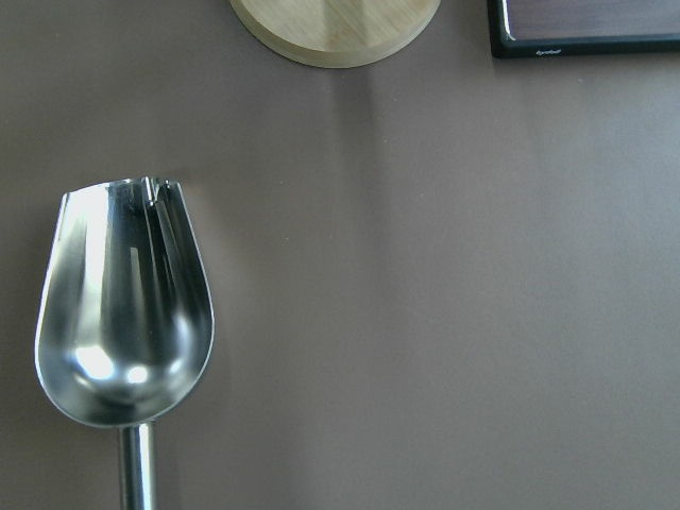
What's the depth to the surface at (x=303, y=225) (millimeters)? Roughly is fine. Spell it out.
Three hundred twelve millimetres
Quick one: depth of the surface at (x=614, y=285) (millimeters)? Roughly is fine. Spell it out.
Three hundred thirteen millimetres
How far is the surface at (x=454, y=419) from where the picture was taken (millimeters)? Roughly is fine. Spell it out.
Three hundred four millimetres
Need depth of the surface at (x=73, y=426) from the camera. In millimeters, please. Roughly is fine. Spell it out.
Three hundred millimetres
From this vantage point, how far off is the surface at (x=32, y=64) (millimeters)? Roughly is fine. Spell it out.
Three hundred seventeen millimetres
